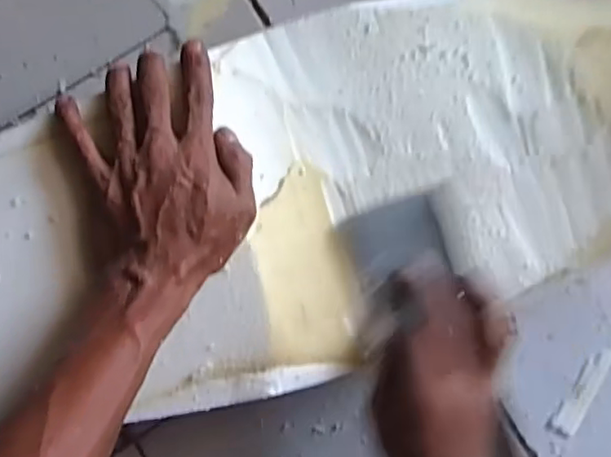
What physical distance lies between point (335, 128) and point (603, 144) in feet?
0.625

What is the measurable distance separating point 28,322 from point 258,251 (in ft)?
0.538

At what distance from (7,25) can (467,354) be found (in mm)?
456

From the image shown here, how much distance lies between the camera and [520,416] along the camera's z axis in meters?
0.629

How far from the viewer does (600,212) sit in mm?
506

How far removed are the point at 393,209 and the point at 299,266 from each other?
0.082 metres

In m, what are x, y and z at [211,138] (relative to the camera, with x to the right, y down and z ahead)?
(-0.064, -0.060, 0.413)

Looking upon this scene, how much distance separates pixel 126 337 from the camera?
13.93 inches

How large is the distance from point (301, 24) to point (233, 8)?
0.117m

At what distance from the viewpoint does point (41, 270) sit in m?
0.404

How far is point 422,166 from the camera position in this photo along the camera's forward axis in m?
0.485

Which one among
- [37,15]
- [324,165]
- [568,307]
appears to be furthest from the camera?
[568,307]

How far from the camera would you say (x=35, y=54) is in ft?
1.716

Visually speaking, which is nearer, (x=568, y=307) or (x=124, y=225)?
(x=124, y=225)

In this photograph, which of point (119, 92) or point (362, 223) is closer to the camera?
point (119, 92)

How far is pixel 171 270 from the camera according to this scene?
1.261 feet

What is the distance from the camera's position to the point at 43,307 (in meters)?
0.403

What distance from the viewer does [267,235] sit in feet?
1.466

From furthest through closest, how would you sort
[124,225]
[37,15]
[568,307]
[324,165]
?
[568,307]
[37,15]
[324,165]
[124,225]

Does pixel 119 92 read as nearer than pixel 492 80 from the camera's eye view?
Yes

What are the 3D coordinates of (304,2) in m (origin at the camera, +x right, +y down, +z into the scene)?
(-0.004, -0.205, 0.573)

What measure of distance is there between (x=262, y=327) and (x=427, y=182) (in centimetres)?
16.1

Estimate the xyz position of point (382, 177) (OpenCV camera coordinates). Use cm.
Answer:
(5.3, -3.8, 48.2)
